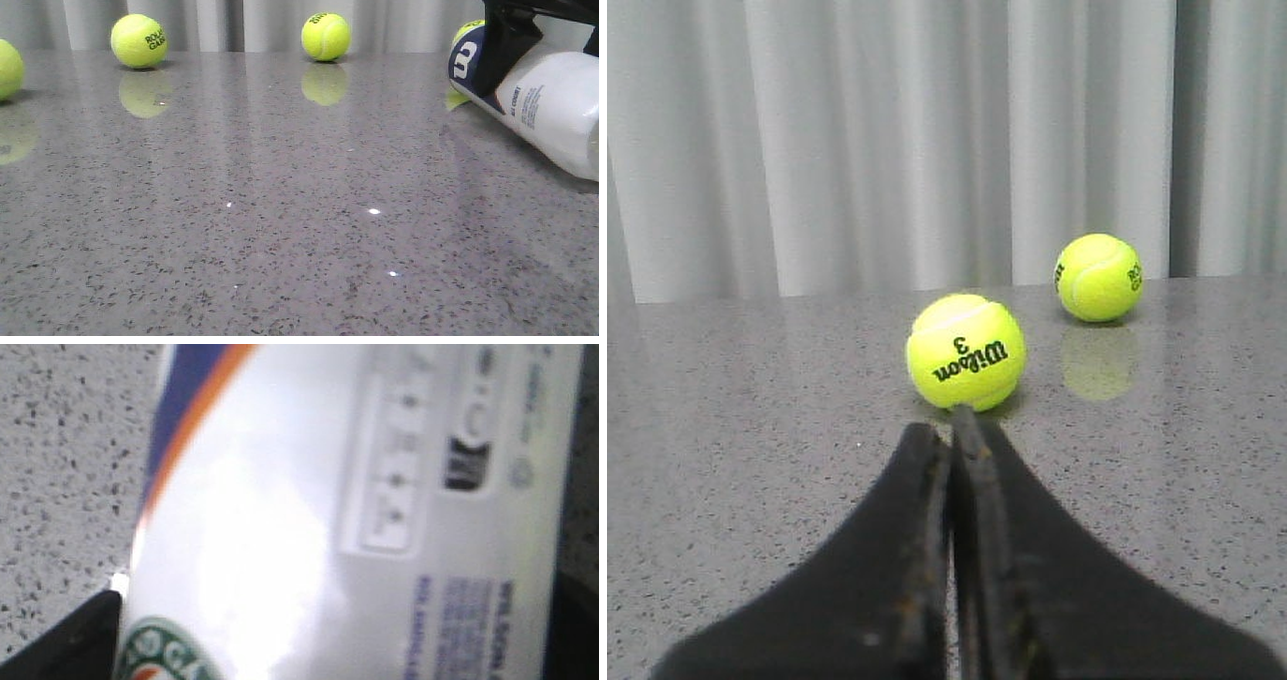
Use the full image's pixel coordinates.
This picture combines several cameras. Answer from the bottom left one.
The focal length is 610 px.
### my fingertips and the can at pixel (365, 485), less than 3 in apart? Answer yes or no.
Yes.

